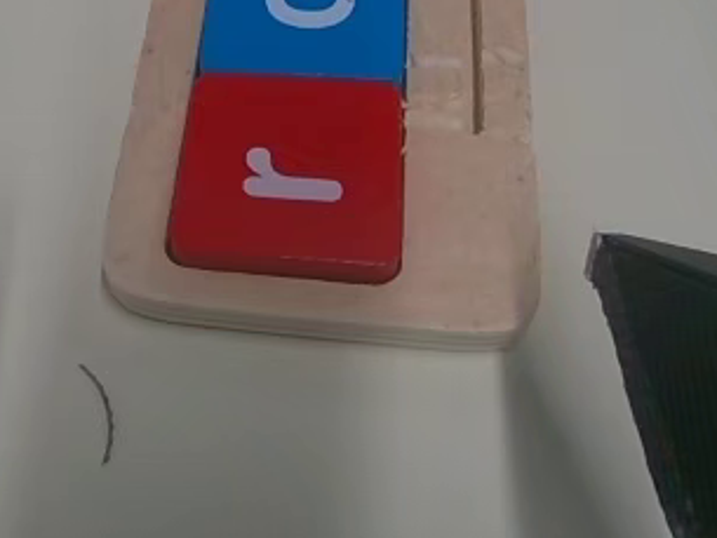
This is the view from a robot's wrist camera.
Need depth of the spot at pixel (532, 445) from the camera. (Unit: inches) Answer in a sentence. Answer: In camera coordinates, the spot at pixel (532, 445) has a depth of 5.0 in.
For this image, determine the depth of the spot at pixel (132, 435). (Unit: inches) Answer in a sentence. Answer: The distance between the lens and the spot at pixel (132, 435) is 4.8 in.
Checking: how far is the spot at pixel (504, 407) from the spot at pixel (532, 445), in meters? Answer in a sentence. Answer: In the real scene, the spot at pixel (504, 407) and the spot at pixel (532, 445) are separated by 0.006 m, point to point.
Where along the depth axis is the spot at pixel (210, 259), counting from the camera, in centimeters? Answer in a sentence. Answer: The estimated depth of the spot at pixel (210, 259) from the camera is 12.5 cm.
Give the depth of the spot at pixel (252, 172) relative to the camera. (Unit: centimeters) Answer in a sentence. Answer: In this image, the depth of the spot at pixel (252, 172) is roughly 12.9 cm.
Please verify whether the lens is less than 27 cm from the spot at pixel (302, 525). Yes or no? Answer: yes
